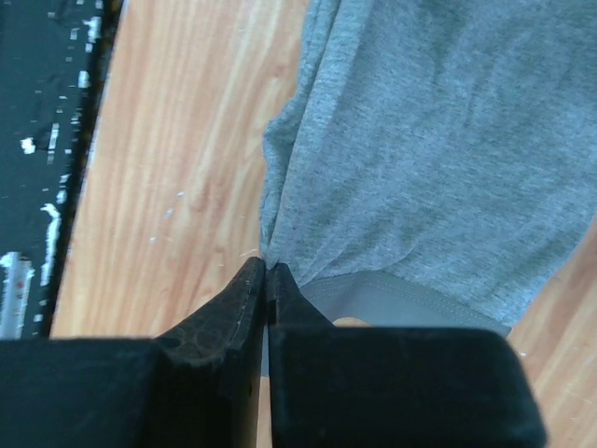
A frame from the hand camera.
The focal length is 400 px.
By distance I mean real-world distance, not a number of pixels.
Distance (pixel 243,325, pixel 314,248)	0.102 m
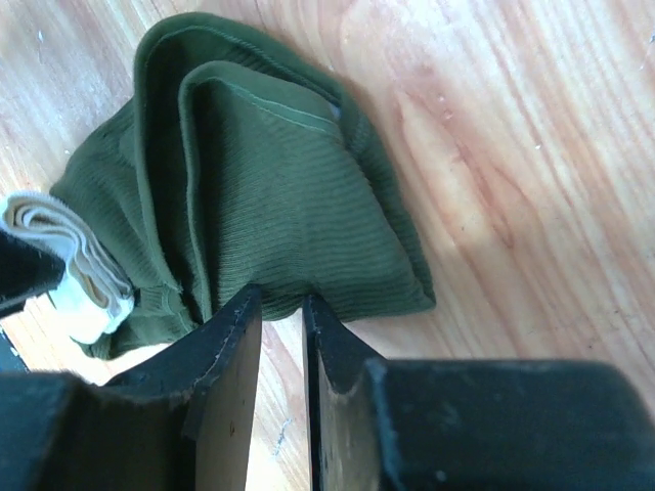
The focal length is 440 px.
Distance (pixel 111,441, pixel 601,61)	0.106 m
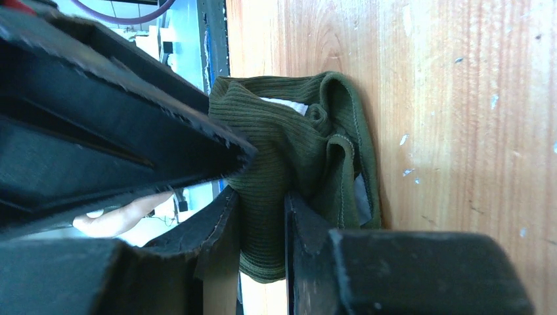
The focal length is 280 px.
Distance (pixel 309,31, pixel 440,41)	0.074 m
